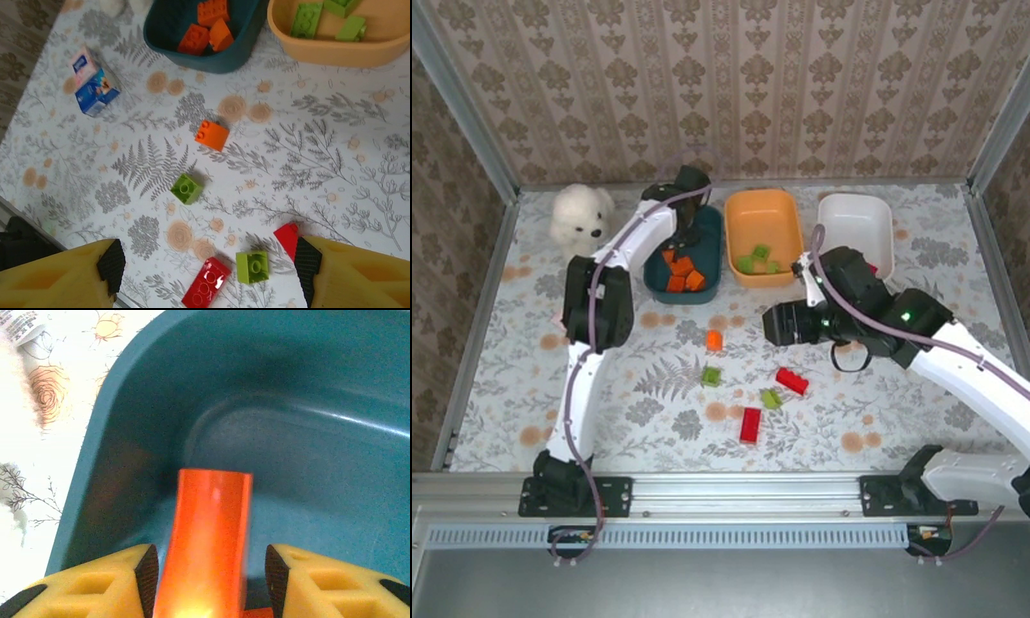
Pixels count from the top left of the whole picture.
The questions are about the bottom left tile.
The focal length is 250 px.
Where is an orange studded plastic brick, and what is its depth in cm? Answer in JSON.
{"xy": [208, 528], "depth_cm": 10.7}
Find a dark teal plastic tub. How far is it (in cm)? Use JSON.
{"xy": [129, 406], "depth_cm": 7.5}
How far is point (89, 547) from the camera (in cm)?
7.9
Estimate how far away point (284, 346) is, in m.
0.083
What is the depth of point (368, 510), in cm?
11.7
